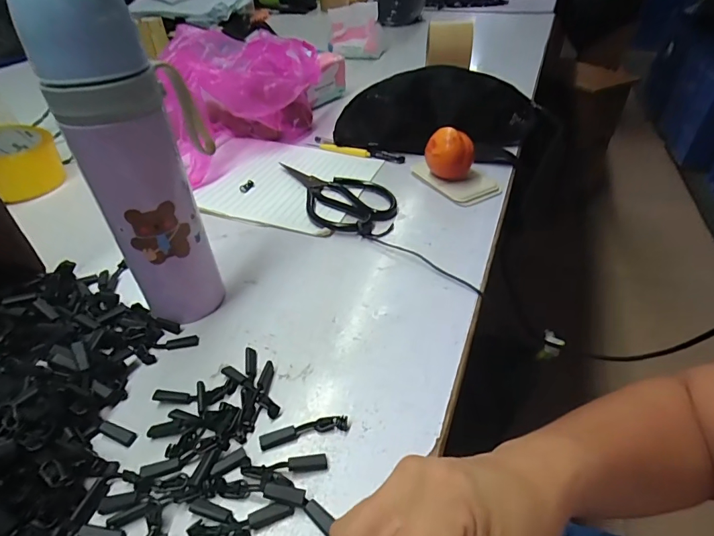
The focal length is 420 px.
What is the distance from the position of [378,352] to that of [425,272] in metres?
0.102

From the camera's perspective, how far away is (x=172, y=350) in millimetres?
338

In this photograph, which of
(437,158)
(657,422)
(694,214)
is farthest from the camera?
(694,214)

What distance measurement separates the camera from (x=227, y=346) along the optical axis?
13.34 inches

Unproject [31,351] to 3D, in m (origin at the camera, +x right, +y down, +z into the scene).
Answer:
(-0.254, 0.065, 0.328)

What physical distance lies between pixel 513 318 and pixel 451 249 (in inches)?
66.35

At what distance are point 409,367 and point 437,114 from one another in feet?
1.324

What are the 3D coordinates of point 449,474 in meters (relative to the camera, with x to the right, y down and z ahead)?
(0.039, 0.086, 0.176)

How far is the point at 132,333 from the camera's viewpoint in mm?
339

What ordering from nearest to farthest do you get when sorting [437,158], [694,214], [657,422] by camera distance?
[657,422] → [437,158] → [694,214]

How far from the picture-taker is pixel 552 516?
18.3 centimetres

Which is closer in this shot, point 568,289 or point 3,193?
point 3,193

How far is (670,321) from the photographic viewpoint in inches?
64.47

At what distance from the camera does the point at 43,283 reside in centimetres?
37.0

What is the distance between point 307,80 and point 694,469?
58.0 centimetres

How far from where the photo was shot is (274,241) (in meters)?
0.447

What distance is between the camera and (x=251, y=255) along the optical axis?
427 mm

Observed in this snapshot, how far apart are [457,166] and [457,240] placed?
0.354ft

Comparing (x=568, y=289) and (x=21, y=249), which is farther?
(x=568, y=289)

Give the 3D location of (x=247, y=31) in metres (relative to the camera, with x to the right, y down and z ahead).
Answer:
(-0.311, -0.671, 1.193)

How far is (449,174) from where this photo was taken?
1.648 feet

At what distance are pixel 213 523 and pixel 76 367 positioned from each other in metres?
0.154
